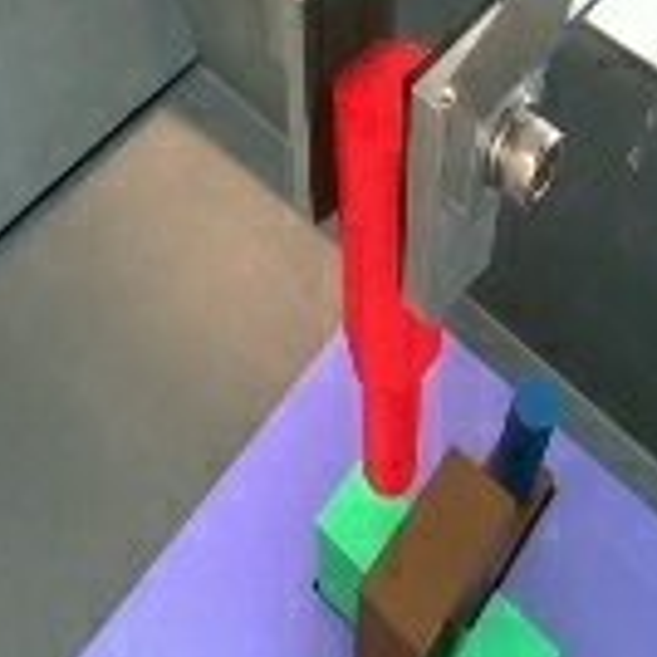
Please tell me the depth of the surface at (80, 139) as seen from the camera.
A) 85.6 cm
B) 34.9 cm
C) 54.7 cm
C
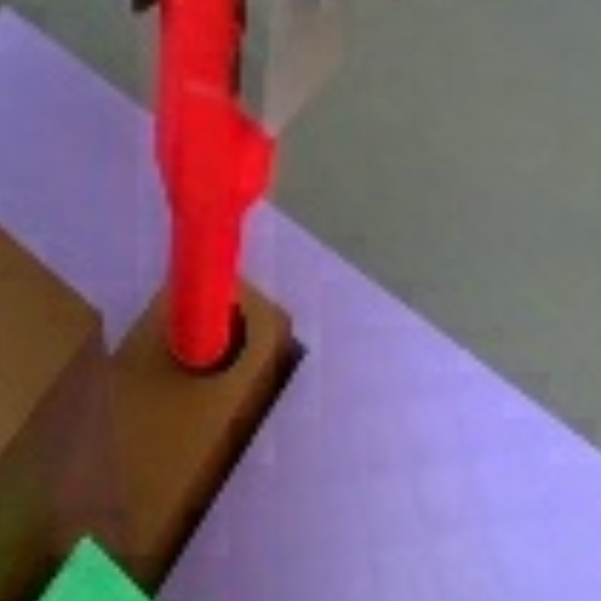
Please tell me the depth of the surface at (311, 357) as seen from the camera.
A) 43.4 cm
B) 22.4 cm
B
